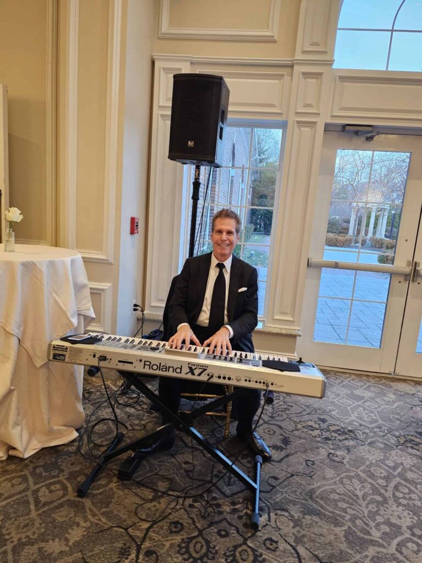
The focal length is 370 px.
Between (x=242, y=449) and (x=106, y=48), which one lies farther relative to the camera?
(x=106, y=48)

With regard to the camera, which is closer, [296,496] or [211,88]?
[296,496]

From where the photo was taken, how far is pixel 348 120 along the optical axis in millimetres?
2910

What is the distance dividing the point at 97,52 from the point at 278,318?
94.8 inches

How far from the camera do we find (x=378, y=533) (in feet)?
5.11

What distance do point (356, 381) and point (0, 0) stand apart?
402 centimetres

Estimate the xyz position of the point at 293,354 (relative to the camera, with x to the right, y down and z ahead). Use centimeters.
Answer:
(71, 63, 318)

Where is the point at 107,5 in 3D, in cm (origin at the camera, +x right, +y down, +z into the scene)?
(-69, -185, 247)

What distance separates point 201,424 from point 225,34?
2899 mm

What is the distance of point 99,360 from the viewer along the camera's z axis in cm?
154

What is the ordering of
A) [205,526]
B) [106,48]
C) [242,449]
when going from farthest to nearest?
[106,48] → [242,449] → [205,526]

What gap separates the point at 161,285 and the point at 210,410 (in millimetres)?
1805

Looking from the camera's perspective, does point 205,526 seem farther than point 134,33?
No

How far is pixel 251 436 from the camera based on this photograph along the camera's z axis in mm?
2066

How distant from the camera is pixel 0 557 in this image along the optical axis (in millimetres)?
1330

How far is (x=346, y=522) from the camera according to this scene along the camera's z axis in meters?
1.61

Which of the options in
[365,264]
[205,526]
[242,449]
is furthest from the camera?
[365,264]

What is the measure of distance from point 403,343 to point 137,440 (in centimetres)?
255

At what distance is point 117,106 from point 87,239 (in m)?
0.97

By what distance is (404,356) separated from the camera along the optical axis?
3.27 metres

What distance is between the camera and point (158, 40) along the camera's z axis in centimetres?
298

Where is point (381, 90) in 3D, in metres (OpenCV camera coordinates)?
(1.33, -1.48, 2.86)

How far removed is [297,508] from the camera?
1.67 metres
